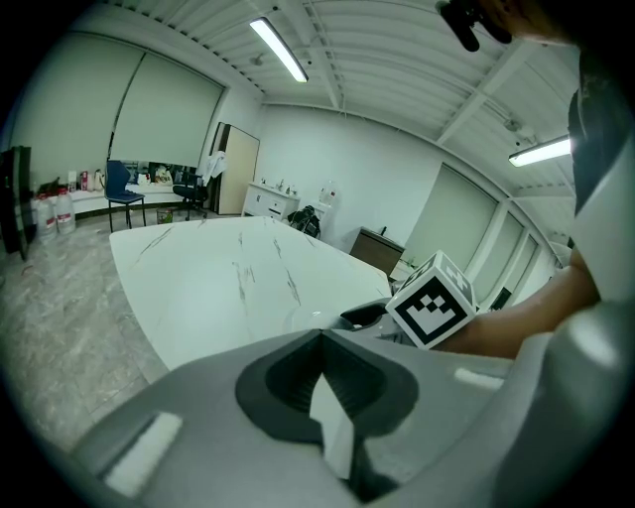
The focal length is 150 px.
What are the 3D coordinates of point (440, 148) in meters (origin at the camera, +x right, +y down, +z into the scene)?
(2.197, -1.955, 1.952)

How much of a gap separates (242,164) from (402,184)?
127.93 inches

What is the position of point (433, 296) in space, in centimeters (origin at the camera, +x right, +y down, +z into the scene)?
(10.6, 3.9, 11.8)

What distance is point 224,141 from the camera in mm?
2203

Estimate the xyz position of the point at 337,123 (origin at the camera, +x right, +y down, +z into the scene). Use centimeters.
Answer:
(35.4, -259.1, 238.3)

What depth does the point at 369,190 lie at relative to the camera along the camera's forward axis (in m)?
2.576

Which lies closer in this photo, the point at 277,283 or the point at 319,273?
the point at 277,283

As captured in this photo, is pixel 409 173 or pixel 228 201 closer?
pixel 409 173

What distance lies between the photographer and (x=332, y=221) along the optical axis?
2.929 meters

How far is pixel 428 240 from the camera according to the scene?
100.01 inches

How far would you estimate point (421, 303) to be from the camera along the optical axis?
0.405 ft

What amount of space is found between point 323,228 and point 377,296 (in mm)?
2651

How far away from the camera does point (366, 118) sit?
220.2 centimetres

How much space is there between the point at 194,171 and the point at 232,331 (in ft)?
12.499

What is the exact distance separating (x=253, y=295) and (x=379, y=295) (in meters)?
0.384

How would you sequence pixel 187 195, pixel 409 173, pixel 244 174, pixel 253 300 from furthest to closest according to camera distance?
1. pixel 244 174
2. pixel 409 173
3. pixel 187 195
4. pixel 253 300

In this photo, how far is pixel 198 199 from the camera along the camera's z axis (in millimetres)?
2086

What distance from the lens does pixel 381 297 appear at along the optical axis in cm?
45.7

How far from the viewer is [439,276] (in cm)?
11.6

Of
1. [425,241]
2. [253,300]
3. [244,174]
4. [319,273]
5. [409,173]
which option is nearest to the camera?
[253,300]

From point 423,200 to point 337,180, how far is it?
1637 mm

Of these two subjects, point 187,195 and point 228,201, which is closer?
point 187,195

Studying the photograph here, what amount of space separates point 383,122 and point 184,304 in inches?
130.14
